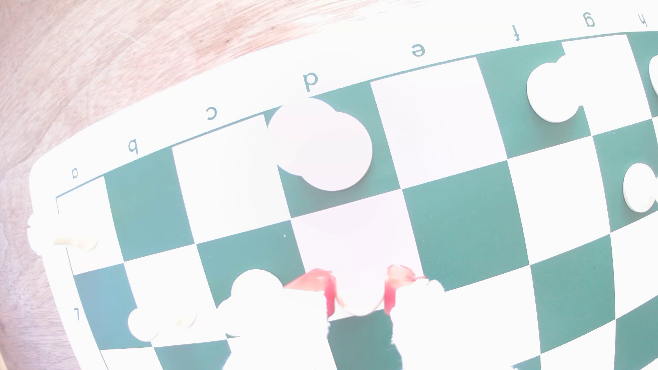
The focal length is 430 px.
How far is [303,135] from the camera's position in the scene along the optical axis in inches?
5.25

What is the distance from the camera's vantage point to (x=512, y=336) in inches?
5.26

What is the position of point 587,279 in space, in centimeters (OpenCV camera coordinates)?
(9.0, 3.2, 13.0)

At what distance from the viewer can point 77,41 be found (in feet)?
0.486

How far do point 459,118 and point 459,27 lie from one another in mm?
33

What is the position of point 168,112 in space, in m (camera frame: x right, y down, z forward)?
(-0.066, -0.030, 0.143)

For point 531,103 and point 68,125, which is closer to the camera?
point 531,103

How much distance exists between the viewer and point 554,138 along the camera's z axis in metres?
0.130

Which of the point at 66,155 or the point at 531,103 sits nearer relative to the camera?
the point at 531,103

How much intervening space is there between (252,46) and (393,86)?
0.171 feet

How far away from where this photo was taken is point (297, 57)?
5.41 inches

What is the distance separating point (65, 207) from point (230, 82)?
9.8 cm

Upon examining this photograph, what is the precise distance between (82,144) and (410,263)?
143 millimetres

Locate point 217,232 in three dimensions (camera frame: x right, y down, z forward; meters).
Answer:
(-0.045, 0.014, 0.142)

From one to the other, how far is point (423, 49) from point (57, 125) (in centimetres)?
16.4

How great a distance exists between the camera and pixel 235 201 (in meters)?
0.141

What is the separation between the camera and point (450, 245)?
135 mm

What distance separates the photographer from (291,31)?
5.43 inches

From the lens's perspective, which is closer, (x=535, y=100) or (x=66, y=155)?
(x=535, y=100)

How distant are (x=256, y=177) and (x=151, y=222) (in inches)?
1.83

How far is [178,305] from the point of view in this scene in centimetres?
14.2
